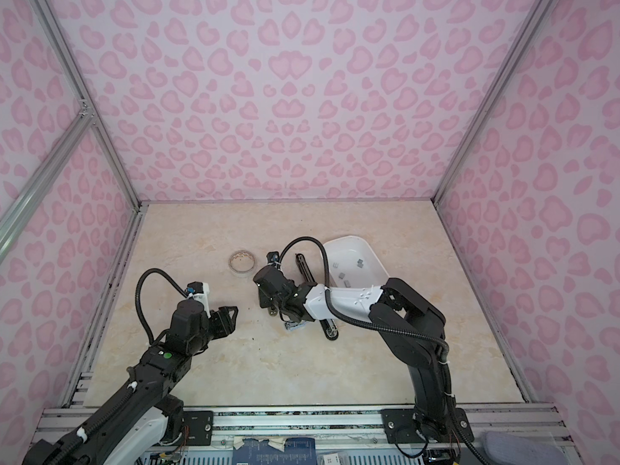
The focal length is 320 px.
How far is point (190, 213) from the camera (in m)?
1.22
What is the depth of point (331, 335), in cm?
89.6
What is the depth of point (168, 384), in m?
0.59
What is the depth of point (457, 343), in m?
0.87
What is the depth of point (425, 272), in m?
1.03
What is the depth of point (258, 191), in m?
1.23
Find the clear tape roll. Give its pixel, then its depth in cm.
(241, 261), 105.6 cm
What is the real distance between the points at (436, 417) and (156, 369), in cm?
55.1
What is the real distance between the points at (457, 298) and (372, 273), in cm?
26.0
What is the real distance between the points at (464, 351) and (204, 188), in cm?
99.3
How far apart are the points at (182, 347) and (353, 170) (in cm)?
84.8
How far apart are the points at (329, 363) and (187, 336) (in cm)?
41.1
